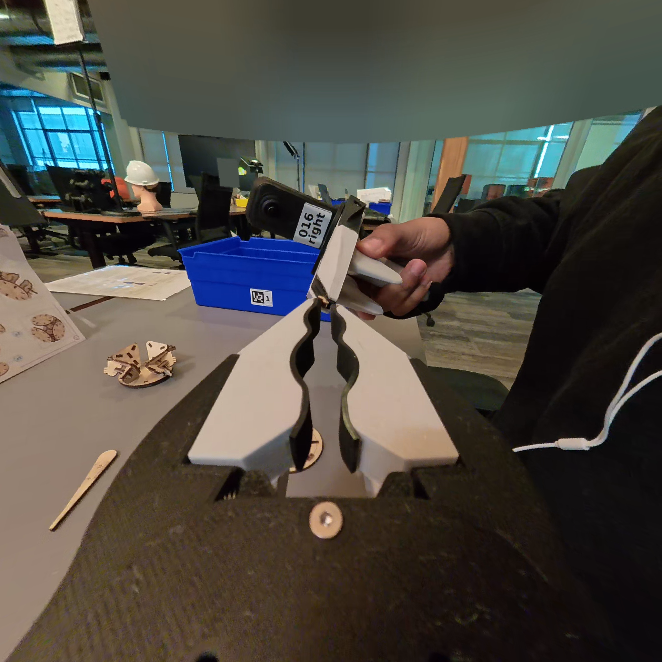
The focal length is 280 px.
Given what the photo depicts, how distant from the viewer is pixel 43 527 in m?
0.176

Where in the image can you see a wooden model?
(136,362)

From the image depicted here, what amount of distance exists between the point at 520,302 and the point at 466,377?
3051mm

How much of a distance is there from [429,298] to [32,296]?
47.4 centimetres

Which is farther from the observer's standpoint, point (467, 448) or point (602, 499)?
point (602, 499)

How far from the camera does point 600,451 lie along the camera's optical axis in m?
0.147

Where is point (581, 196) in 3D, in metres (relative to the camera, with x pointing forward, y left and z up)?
(0.270, -0.244, 0.131)

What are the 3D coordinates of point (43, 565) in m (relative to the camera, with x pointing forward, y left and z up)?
(0.158, 0.163, -0.133)

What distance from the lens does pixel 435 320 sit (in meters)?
2.349

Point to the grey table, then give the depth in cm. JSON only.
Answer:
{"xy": [71, 412], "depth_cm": 26.6}

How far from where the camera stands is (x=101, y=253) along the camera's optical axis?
213.8 centimetres

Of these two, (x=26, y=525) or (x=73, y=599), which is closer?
(x=73, y=599)

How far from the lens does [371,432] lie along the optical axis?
0.231ft

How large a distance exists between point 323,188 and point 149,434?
89.33 inches

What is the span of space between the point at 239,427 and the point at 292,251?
60.9cm

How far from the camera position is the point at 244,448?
0.066 m

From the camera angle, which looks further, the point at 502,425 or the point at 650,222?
the point at 502,425

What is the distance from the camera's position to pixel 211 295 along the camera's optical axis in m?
0.509

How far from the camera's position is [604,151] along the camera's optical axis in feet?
11.857

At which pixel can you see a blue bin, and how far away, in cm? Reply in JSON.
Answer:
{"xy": [247, 272], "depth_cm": 46.7}
